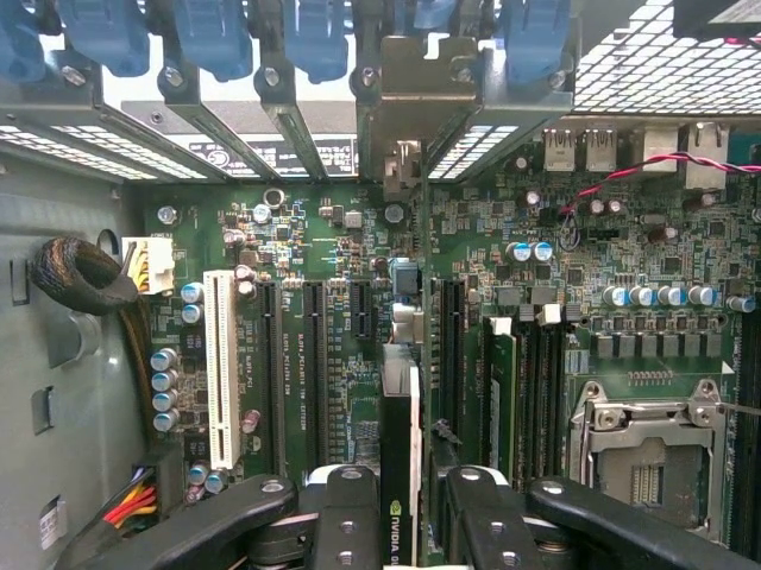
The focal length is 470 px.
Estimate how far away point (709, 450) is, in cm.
22.0
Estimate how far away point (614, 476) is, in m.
0.221
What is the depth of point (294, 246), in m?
0.210
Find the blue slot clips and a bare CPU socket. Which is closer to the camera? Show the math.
Blue slot clips: pixel (314, 37), depth ≈ 8.7 cm
Bare CPU socket: pixel (647, 445), depth ≈ 22.0 cm
Compare the depths: 8.7 < 22.0
Closer: blue slot clips
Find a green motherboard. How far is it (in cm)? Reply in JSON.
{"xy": [297, 238], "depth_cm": 20.9}
